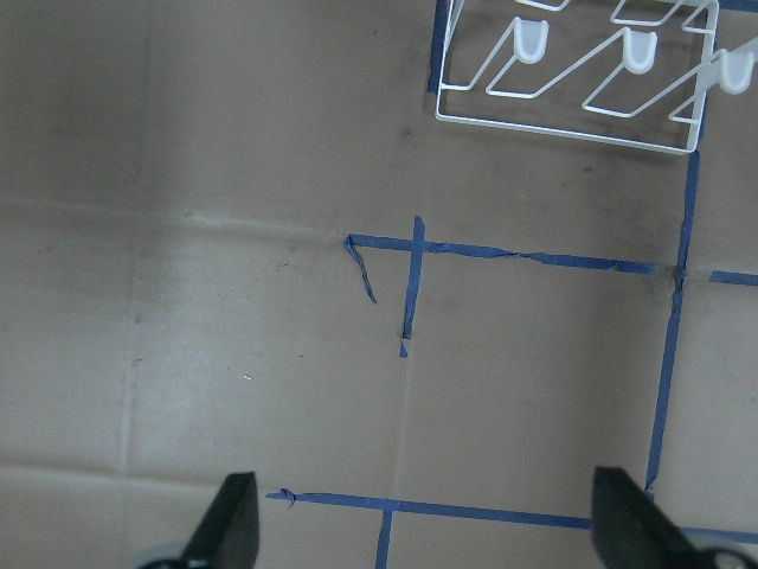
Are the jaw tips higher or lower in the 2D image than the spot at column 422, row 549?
higher
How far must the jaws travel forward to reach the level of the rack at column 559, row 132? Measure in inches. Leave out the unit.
13.5
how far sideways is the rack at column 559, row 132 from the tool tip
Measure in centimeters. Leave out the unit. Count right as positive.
14.3
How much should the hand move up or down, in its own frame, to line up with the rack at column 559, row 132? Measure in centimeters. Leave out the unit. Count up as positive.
15.5
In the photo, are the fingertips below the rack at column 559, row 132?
yes
